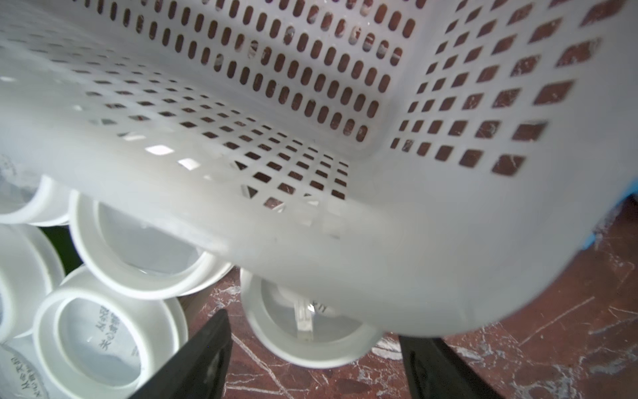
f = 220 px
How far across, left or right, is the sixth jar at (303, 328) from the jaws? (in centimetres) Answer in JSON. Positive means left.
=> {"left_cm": 0.5}
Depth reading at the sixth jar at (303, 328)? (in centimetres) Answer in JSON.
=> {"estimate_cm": 10.4}
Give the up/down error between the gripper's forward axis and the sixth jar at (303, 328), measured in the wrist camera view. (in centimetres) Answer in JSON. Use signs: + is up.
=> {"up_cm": -1.0}
